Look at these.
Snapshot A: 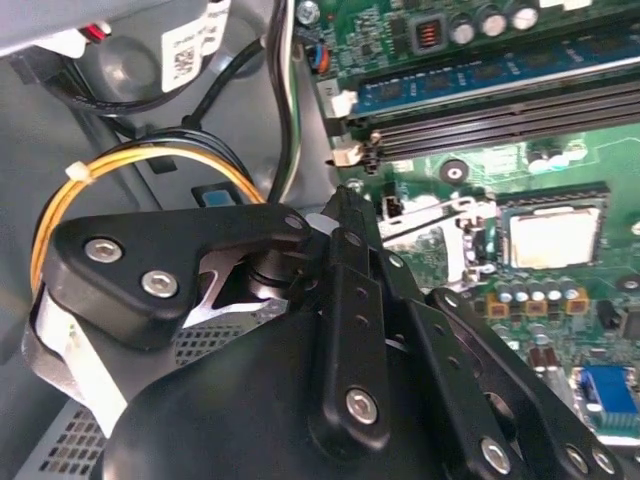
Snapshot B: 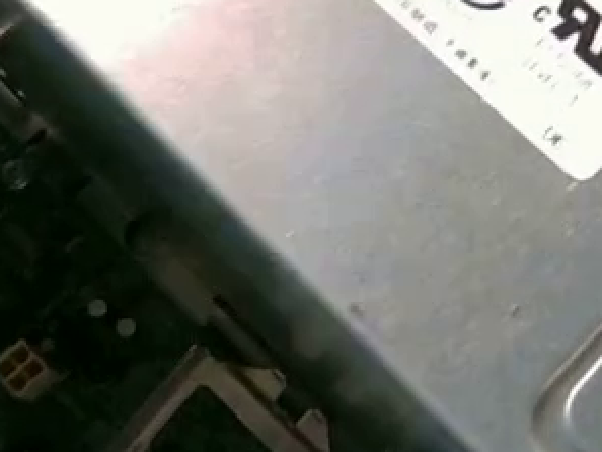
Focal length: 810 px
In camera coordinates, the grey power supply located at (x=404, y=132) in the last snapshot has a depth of 0.060 m.
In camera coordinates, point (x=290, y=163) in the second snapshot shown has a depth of 0.059 m.
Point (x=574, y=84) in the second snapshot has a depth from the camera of 0.060 m.
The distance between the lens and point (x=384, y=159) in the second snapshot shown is 0.059 m.
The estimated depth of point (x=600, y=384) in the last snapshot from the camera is 0.054 m.
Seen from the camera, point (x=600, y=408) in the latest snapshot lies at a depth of 0.054 m.
